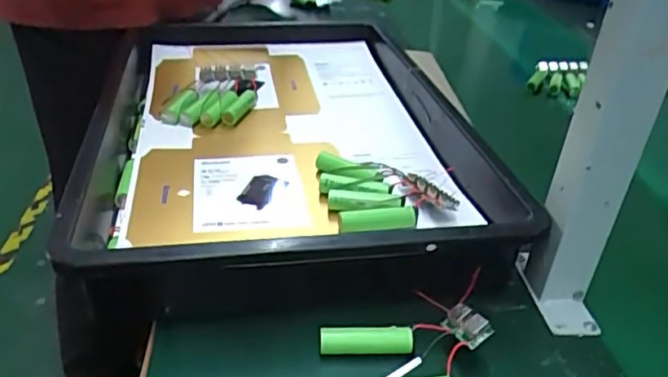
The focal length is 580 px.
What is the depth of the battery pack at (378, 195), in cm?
53.2
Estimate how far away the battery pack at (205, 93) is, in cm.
71.1
